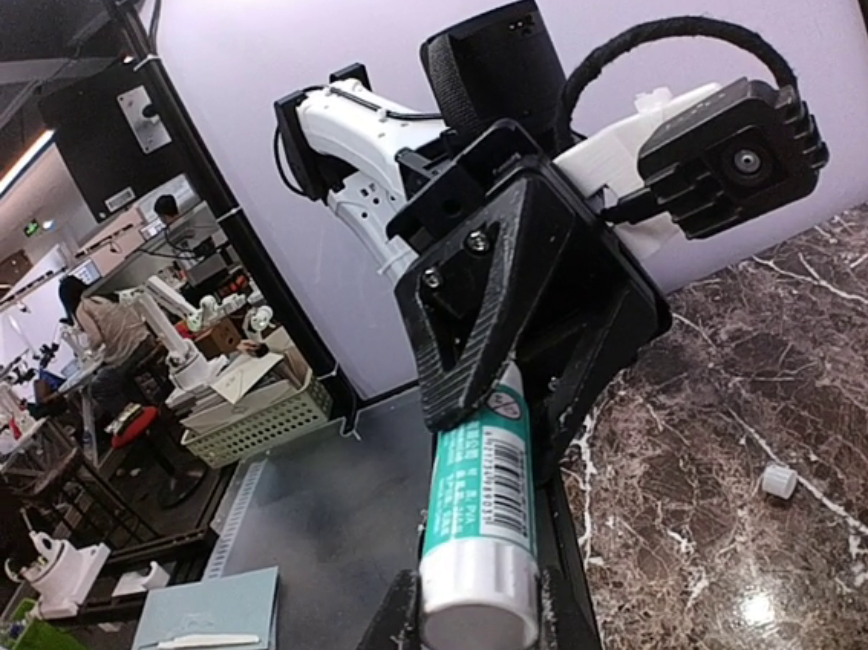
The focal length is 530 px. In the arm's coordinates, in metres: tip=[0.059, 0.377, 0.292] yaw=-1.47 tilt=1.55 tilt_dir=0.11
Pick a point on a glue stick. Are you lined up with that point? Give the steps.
Glue stick: pixel (478, 568)
Going straight down, the gripper lands at: (477, 589)
Gap right in the image ≈ 0.005 m
Gap up in the image ≈ -0.003 m
Image right, in the arm's axes = (cos(yaw), sin(yaw)) = (cos(-1.47), sin(-1.47)) = (0.101, -0.995)
Image up, in the arm's axes = (-sin(yaw), cos(yaw)) = (0.995, 0.101)
Move = gap right · image right + gap up · image up = 0.005 · (0.101, -0.995) + (-0.003) · (0.995, 0.101) = (-0.002, -0.005) m
Target = tip + move = (0.059, 0.377) + (-0.002, -0.005) = (0.057, 0.372) m
Distance to move = √((-0.002)² + (-0.005)²) = 0.005 m
Lined up (within 0.02 m)? 0.005 < 0.02, so yes
